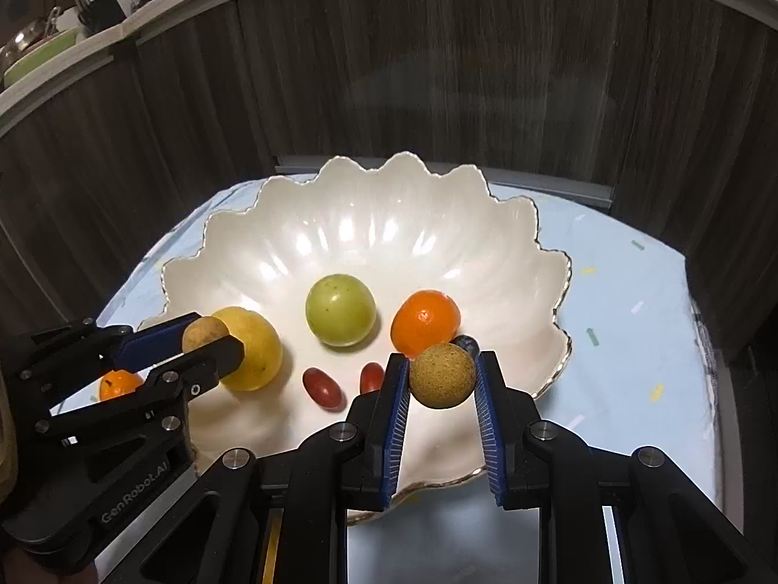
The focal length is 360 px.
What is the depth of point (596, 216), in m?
0.333
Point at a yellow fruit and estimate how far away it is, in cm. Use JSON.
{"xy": [262, 357], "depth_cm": 19.2}
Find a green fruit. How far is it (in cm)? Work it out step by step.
Position in the image: (340, 303)
Edge pixels: (340, 273), (340, 346)
Size in pixels = 346 - 273 = 73 px
Physical size ≈ 4.7 cm
Distance = focal length * physical size / size in pixels = 360 * 4.7 / 73 = 23.2 cm
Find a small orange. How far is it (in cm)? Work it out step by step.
Position in the image: (427, 321)
Edge pixels: (390, 336), (456, 305)
Size in pixels = sqrt((456 - 390)^2 + (336 - 305)^2) = 73 px
Physical size ≈ 4.4 cm
Distance = focal length * physical size / size in pixels = 360 * 4.4 / 73 = 21.7 cm
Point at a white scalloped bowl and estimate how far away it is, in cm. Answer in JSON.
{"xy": [405, 229], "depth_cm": 30.0}
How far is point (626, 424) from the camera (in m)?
0.188
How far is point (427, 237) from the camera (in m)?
0.295
